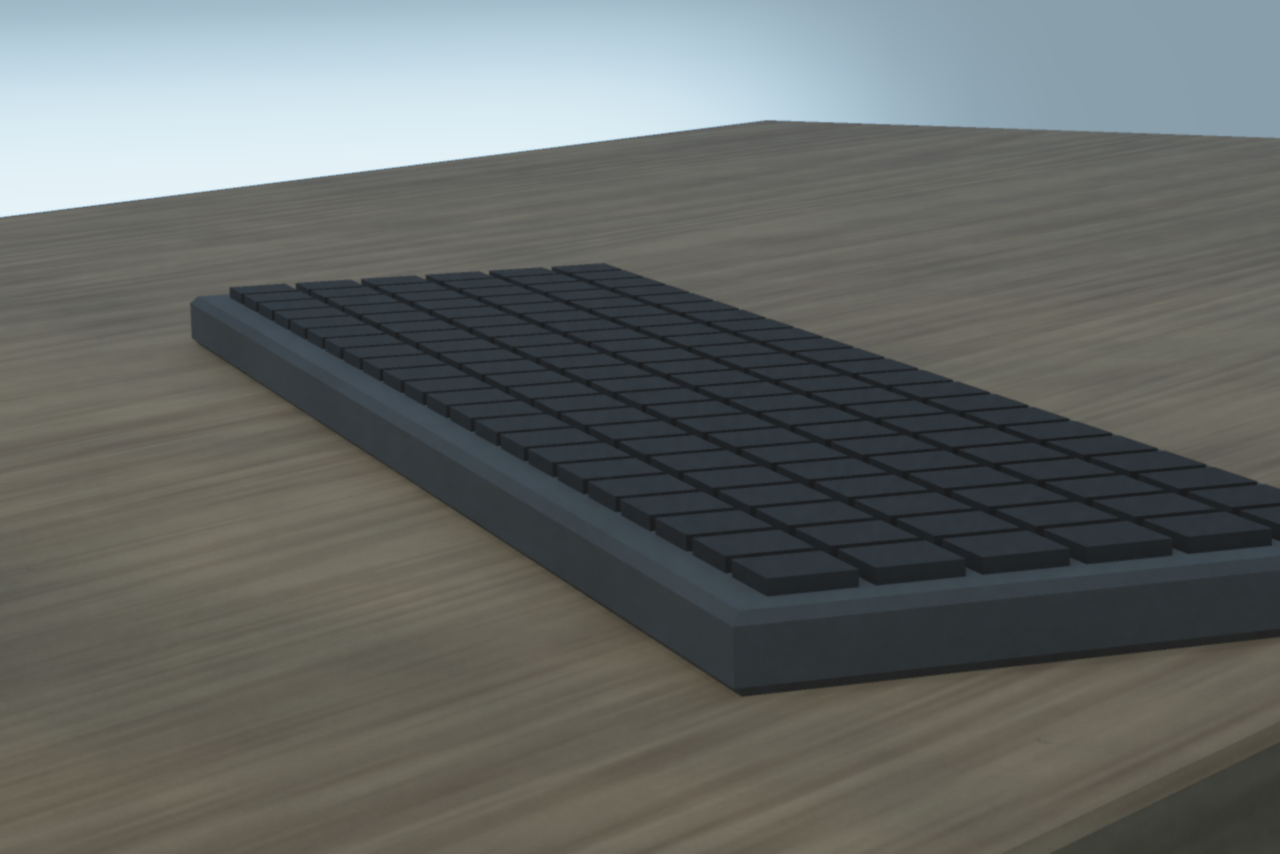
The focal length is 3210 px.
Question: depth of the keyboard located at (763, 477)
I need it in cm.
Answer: 60.1

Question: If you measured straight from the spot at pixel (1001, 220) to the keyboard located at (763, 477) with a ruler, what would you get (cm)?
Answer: 59.6

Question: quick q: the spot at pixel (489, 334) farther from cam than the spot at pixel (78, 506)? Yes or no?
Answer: yes

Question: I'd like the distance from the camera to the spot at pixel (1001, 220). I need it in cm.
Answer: 118.1

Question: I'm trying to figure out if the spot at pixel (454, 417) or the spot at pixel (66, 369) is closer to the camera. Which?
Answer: spot at pixel (454, 417)

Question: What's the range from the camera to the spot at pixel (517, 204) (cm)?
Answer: 127.9

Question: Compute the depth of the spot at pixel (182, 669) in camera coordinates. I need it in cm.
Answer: 53.5

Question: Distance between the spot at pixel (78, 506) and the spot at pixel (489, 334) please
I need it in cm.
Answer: 15.0

